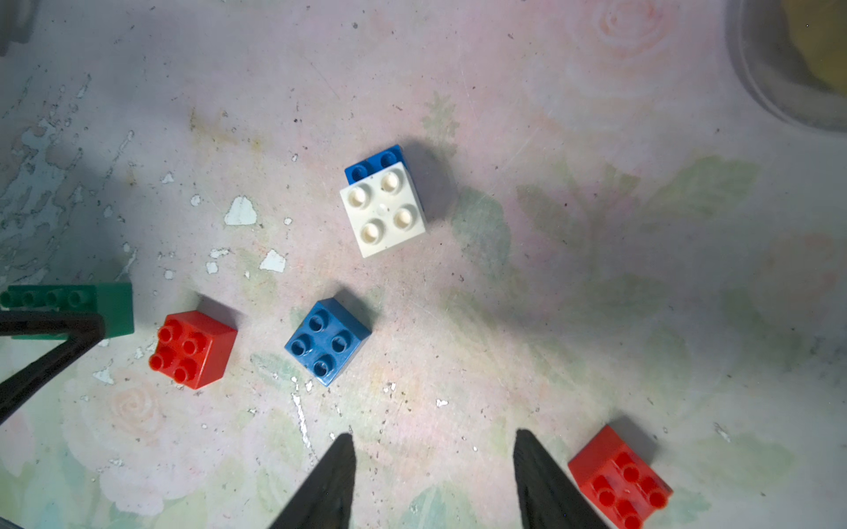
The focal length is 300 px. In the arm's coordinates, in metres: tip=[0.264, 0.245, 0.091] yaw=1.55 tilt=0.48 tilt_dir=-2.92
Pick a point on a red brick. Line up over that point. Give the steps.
Red brick: at (618, 476)
Spot straight below the gripper: (445, 364)
Error right in the image ≈ 0.088 m
Error up in the image ≈ -0.044 m
Image right, in the arm's axes = (cos(yaw), sin(yaw)) = (cos(1.55), sin(1.55)) = (0.021, 1.000)
Image up, in the arm's axes = (-sin(yaw), cos(yaw)) = (-1.000, 0.021)
Move = error right * image right + error up * image up = 0.088 * (0.021, 1.000) + (-0.044) * (-1.000, 0.021) = (0.046, 0.087) m
Target = tip + move = (0.264, 0.245) + (0.046, 0.087) = (0.310, 0.332) m
Distance to move = sqrt(0.046^2 + 0.087^2) = 0.098 m
Lined up before the move (within 0.02 m)? 0.098 >= 0.02, so no
